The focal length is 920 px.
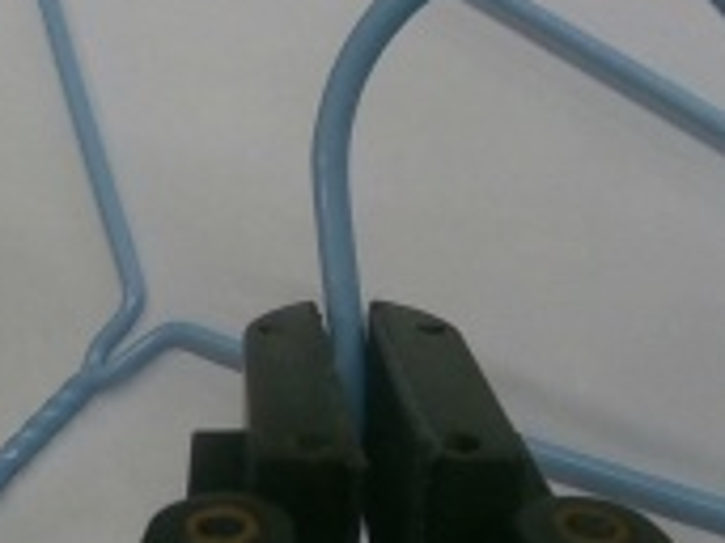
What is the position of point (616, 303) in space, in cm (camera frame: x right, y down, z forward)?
(4.6, 0.6, 17.4)

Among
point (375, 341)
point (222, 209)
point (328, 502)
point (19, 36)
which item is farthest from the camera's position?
point (19, 36)

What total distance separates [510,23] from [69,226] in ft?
0.348

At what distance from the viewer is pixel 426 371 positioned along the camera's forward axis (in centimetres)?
9.0

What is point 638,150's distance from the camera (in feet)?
0.612

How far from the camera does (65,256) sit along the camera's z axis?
20.1 cm

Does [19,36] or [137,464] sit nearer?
[137,464]

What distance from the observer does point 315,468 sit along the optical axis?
0.075 meters

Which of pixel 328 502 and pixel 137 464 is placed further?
pixel 137 464

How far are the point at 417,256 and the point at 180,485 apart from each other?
0.212 ft

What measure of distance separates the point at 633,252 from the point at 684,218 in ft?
0.037

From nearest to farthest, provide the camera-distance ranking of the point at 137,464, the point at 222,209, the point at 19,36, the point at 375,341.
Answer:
the point at 375,341 < the point at 137,464 < the point at 222,209 < the point at 19,36

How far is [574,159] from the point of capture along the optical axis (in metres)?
0.188

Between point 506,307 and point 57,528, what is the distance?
97mm

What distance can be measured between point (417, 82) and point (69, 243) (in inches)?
3.31

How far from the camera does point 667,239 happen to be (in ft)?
0.583

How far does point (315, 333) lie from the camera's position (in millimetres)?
97

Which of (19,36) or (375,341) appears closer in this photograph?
(375,341)

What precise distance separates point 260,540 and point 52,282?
0.479 ft

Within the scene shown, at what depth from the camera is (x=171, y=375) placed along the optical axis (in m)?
0.184

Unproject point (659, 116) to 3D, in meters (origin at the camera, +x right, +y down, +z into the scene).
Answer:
(0.057, -0.030, 0.189)

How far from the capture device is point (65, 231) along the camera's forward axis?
204 mm

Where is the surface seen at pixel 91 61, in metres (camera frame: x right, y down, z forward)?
(-0.067, -0.051, 0.224)
